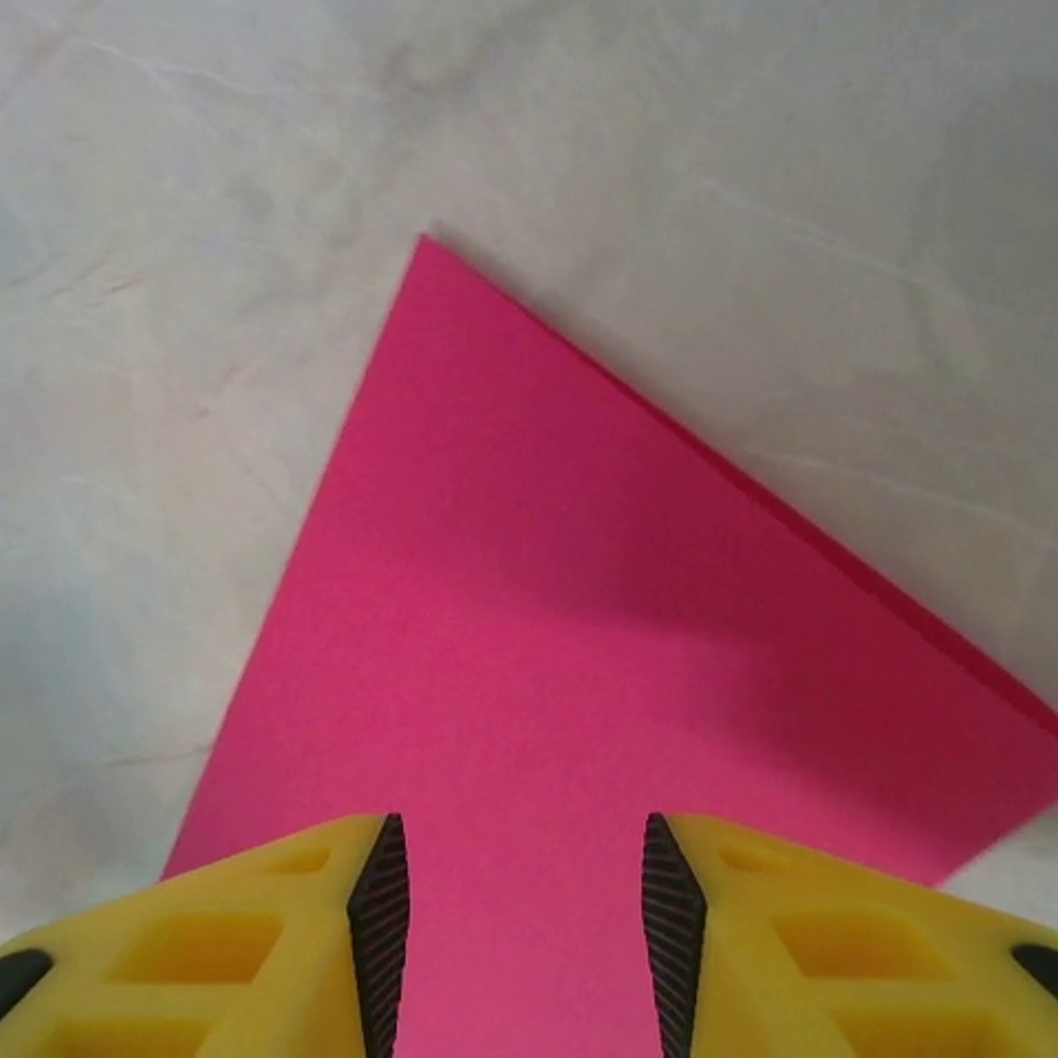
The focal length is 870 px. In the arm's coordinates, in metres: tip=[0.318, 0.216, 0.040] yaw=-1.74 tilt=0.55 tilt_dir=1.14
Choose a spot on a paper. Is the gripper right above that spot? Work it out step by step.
Paper: pixel (609, 664)
Going straight down, the gripper lands at: (632, 733)
Gap right in the picture ≈ -0.004 m
Gap up in the picture ≈ 0.010 m
Picture right, in the arm's axes = (cos(yaw), sin(yaw)) = (cos(-1.74), sin(-1.74)) = (-0.168, -0.986)
Picture up, in the arm's axes = (-sin(yaw), cos(yaw)) = (0.986, -0.168)
Move = gap right × picture right + gap up × picture up = -0.004 × (-0.168, -0.986) + 0.010 × (0.986, -0.168) = (0.011, 0.002) m
Target = tip + move = (0.318, 0.216) + (0.011, 0.002) = (0.329, 0.218) m
Length of the move = √(0.011² + 0.002²) = 0.011 m
Lined up (within 0.02 m)? 0.011 < 0.02, so yes
